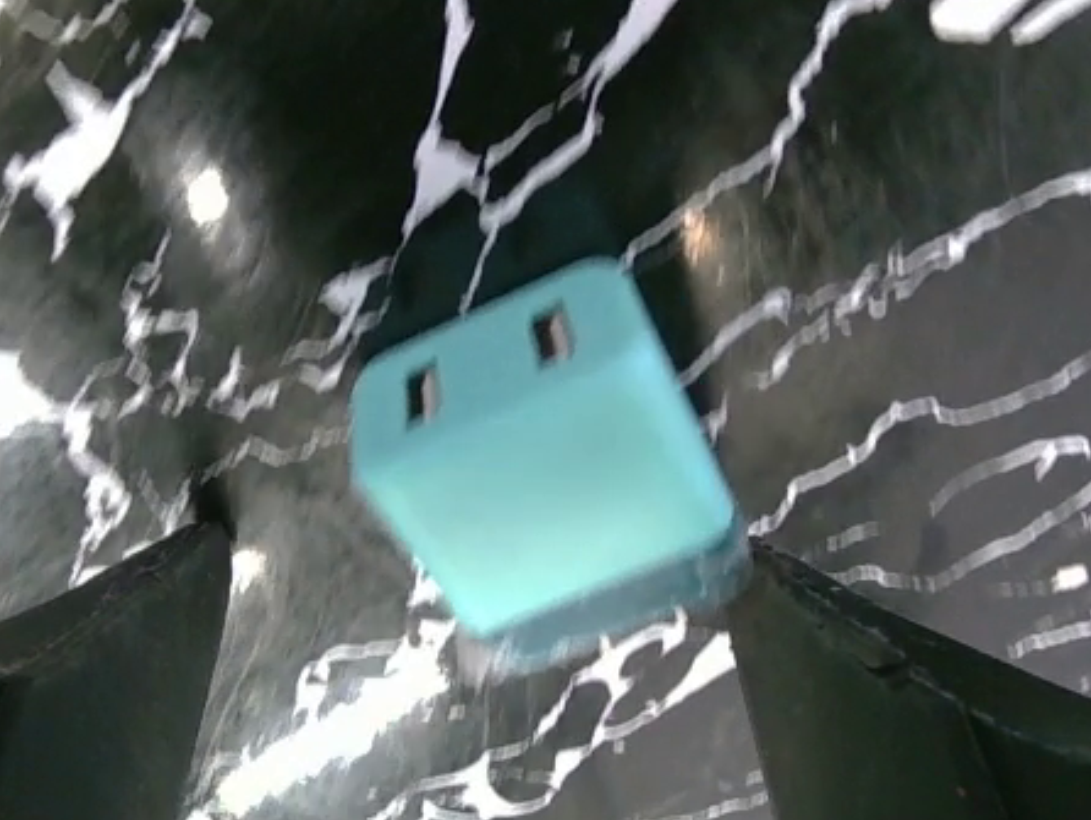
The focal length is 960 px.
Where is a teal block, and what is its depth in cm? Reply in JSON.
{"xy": [546, 451], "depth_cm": 11.3}
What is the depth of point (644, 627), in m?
0.179
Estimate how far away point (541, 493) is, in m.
0.116
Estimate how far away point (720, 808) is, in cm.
22.9
